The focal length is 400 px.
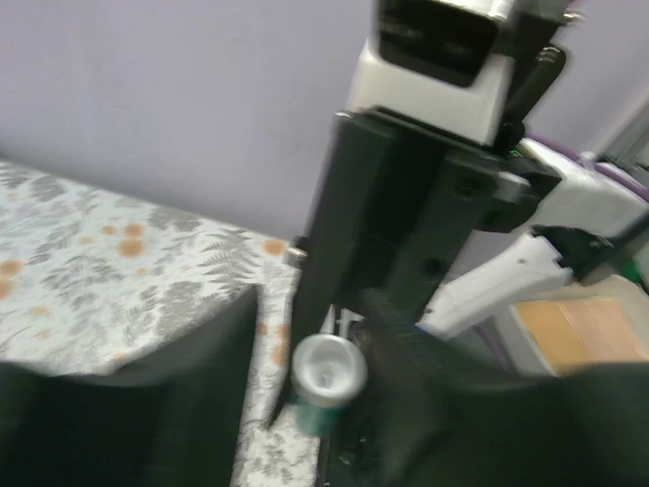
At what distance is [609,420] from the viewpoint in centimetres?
3.2

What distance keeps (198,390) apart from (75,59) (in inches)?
27.38

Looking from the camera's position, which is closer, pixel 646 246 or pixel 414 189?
pixel 414 189

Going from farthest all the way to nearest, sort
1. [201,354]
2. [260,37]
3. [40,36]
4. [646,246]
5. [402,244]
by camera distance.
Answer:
[40,36], [260,37], [646,246], [402,244], [201,354]

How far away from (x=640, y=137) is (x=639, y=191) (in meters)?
0.255

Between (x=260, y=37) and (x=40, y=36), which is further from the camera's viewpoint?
(x=40, y=36)

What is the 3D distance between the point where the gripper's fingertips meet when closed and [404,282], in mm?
36

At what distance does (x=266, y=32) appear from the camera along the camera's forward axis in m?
0.538

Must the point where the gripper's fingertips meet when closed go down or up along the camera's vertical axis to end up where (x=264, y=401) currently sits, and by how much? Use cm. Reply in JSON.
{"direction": "down", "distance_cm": 18.6}

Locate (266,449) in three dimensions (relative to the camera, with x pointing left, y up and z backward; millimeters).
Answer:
(62, -249, -485)

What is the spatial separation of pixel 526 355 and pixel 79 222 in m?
0.759

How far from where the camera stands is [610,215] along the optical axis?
14.78 inches

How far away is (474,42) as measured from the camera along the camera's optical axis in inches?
5.09

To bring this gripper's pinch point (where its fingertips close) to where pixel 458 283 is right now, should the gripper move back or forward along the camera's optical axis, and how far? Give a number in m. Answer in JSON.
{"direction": "forward", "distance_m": 0.320}

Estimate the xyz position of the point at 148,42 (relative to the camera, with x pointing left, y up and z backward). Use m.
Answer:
(0.241, 0.294, -0.565)

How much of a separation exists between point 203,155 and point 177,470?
660 mm

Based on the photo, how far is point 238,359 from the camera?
0.367 ft

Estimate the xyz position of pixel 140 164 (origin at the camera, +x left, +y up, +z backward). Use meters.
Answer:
(0.315, 0.147, -0.707)

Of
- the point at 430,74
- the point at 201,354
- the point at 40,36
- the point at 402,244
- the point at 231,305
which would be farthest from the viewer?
the point at 40,36

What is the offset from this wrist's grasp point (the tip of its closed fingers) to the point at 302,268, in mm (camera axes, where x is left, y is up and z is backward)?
(4, 9, -16)

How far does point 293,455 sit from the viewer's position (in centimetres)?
48.8

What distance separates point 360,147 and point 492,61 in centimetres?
5.5

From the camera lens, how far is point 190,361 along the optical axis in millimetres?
77

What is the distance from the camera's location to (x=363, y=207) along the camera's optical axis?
156 mm

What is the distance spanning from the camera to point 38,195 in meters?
0.662

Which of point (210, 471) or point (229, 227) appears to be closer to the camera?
point (210, 471)

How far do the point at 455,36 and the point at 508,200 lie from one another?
0.068 m
